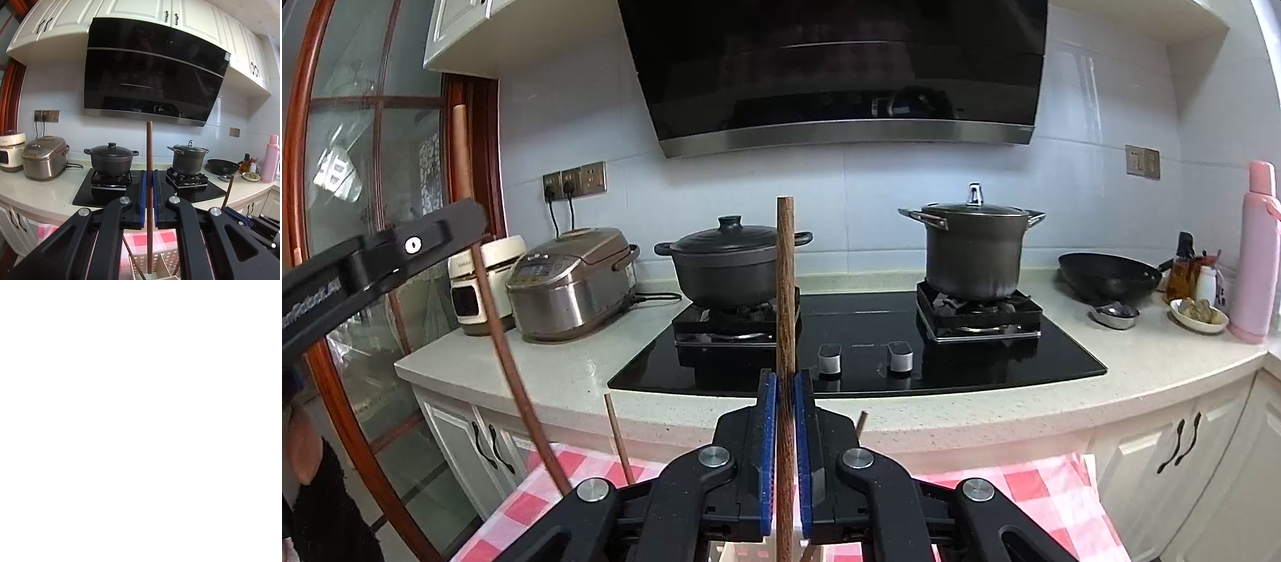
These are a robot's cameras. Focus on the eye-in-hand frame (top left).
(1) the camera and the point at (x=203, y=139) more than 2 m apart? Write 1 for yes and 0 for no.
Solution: 0
